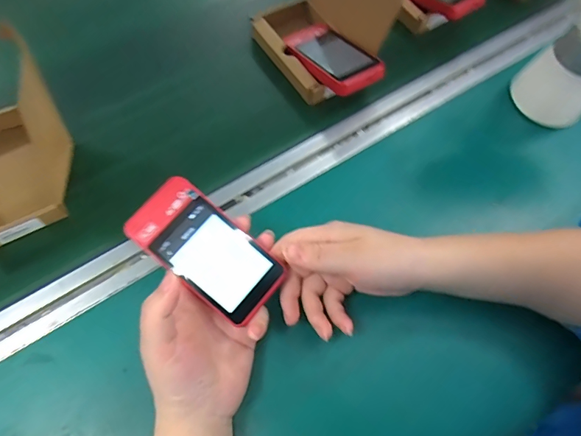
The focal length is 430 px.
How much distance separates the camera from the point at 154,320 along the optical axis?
28.1 centimetres

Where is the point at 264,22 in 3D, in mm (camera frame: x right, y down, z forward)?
(-33, -247, 537)

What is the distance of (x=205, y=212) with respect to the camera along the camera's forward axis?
1.113 feet

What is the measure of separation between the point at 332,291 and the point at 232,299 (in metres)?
0.089

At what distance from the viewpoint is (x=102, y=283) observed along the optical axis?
39.3 centimetres

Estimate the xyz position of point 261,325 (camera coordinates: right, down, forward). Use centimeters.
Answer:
(-2.2, 8.2, 32.5)

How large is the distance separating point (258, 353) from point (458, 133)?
327mm

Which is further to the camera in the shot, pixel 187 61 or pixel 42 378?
pixel 187 61

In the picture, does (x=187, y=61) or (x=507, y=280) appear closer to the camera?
(x=507, y=280)

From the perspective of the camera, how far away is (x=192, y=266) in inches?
13.00

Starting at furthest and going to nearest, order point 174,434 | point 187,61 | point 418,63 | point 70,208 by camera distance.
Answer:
1. point 187,61
2. point 418,63
3. point 70,208
4. point 174,434

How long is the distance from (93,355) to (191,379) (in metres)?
0.123

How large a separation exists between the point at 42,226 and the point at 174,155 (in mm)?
165

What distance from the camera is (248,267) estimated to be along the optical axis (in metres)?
0.337

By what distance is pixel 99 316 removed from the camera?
1.240 feet

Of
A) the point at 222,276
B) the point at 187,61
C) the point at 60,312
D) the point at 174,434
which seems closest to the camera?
the point at 174,434

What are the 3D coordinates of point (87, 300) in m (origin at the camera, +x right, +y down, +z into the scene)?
(-0.184, 0.074, 0.385)

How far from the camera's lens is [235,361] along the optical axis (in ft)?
1.097

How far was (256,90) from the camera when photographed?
527 millimetres

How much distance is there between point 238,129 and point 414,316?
0.965 feet

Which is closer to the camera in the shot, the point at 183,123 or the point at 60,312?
the point at 60,312

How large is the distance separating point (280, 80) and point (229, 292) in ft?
0.983

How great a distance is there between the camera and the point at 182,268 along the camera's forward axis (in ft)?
1.077
